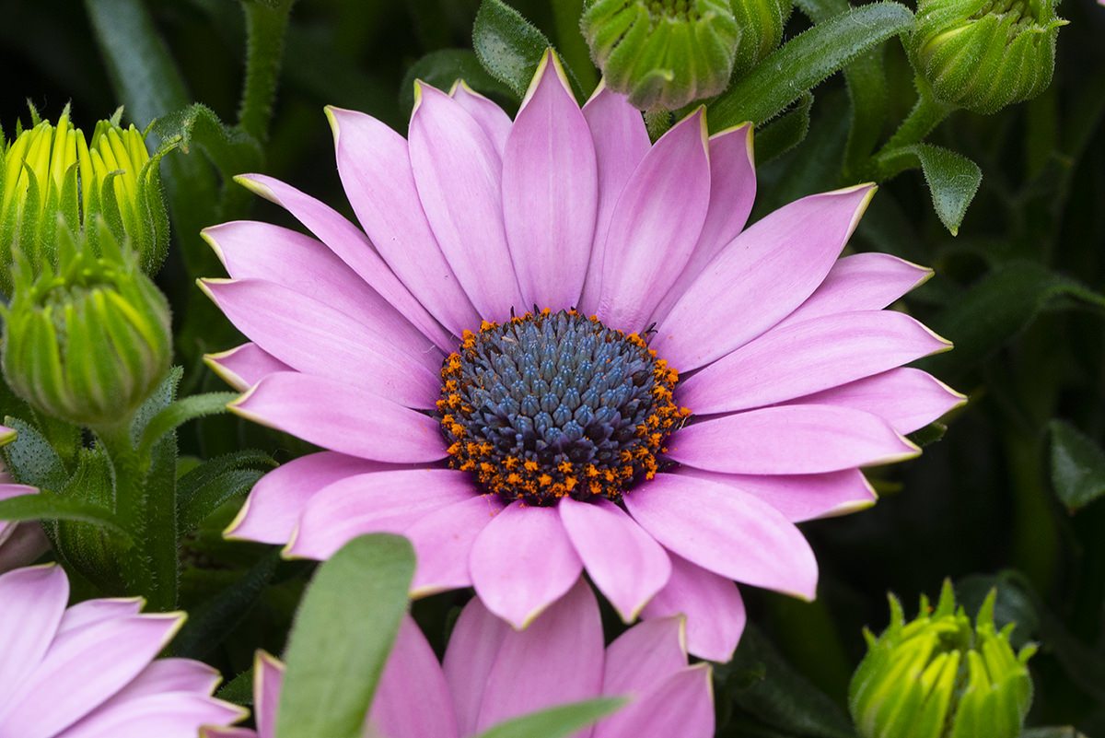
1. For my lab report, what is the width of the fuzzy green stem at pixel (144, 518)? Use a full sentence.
To grasp the fuzzy green stem at pixel (144, 518), the gripper must open about 0.4 cm.
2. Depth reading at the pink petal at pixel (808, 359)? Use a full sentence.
The pink petal at pixel (808, 359) has a depth from the camera of 14.4 cm.
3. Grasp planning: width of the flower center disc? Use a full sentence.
The flower center disc is roughly 2.0 cm across.
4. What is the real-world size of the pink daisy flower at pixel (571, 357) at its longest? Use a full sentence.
At full length, the pink daisy flower at pixel (571, 357) measures close to 5.8 cm.
